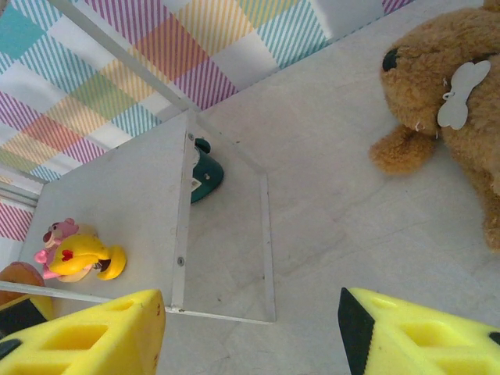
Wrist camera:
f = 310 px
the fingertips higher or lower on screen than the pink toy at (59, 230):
lower
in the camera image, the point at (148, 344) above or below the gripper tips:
below
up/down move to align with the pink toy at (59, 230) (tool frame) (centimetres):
9.9 down
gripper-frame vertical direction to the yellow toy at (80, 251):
down
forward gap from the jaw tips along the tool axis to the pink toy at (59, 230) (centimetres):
18.5
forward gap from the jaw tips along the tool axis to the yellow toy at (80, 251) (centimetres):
12.8
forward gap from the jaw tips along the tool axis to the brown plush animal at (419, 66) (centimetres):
21.6
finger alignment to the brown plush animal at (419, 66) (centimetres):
14.7 to the right; 5.1 up
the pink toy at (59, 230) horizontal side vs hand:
left
